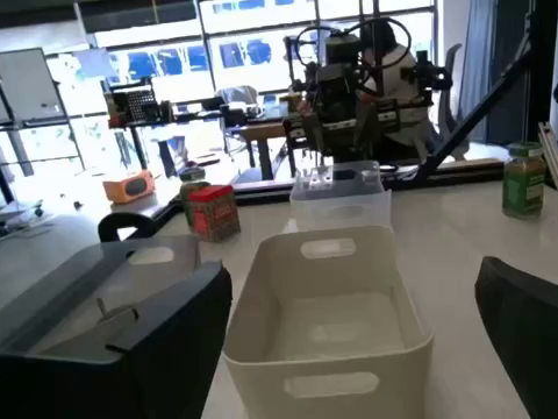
The white bin seen at (x=327, y=304): how do the jaws need to move on all three axes to get there?
Answer:
Head 2mm left, 169mm down and 243mm forward.
